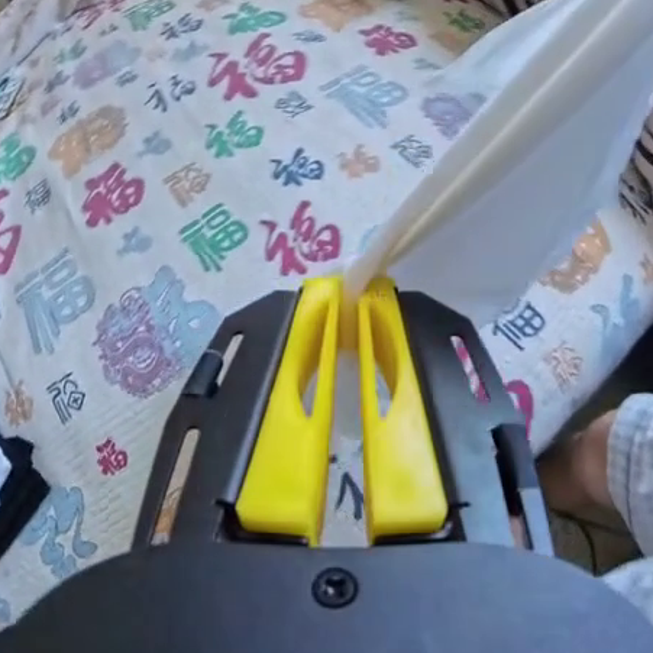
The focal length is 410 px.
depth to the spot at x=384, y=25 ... 29 inches.
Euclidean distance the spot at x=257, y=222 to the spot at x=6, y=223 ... 20 inches.
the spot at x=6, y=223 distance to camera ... 24 inches.
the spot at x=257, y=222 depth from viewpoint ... 23 inches.
